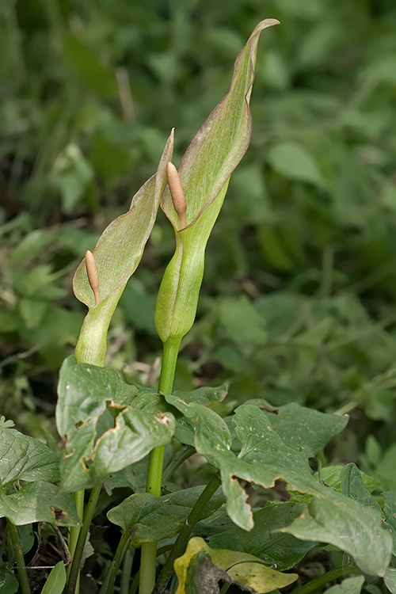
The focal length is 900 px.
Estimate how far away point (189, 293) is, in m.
0.52
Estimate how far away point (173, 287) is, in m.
0.52
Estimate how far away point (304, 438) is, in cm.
55.6
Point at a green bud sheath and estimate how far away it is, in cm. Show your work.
Pixel: (205, 195)
Edges: (162, 340), (262, 21)
Apparent size = √((262 - 162)² + (340 - 21)²) = 334 px
Actual size ≈ 19.0 cm
Depth = focal length × actual size / apparent size = 900 × 19.0 / 334 = 51.2 cm
